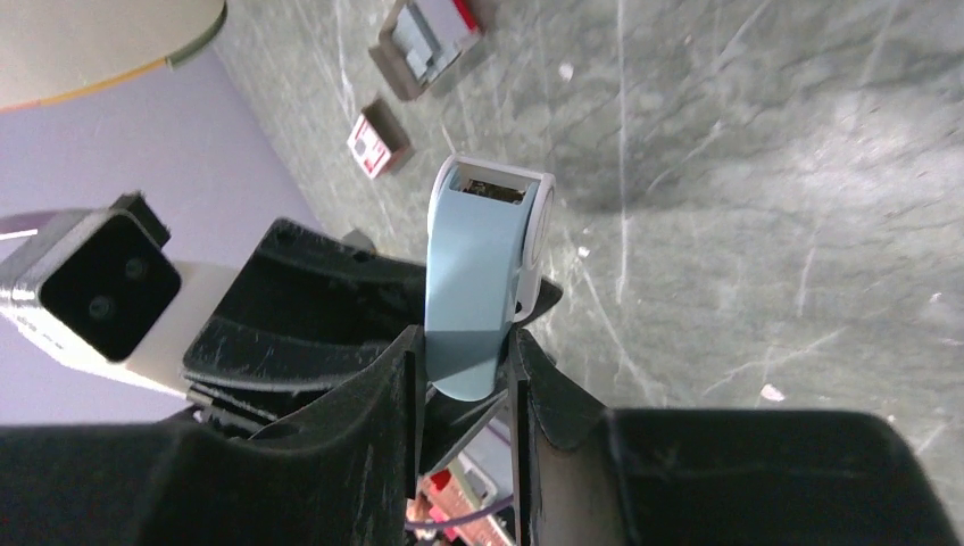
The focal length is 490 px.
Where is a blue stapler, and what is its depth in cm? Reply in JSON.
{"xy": [490, 205], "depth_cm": 11.7}
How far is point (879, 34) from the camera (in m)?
0.12
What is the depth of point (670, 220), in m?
0.20
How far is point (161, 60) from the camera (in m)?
0.35
